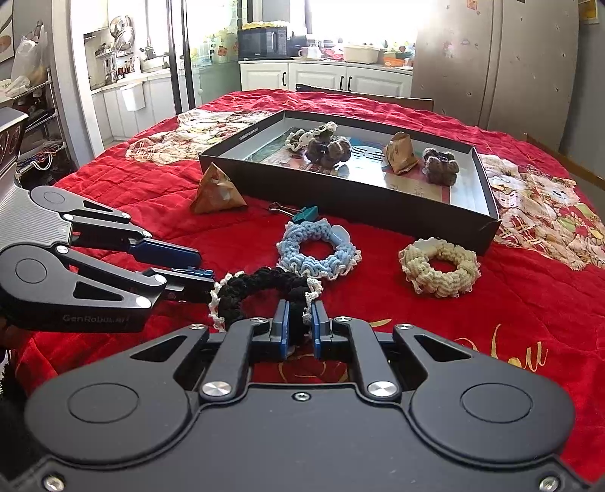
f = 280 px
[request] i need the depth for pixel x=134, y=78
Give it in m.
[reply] 2.30 meters
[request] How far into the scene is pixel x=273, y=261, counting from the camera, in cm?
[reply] 23 centimeters
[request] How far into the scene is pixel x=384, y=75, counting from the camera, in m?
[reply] 1.58 meters
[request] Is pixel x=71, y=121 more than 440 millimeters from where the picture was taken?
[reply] yep
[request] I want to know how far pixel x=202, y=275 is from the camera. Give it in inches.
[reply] 7 inches
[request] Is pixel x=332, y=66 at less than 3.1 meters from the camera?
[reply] yep
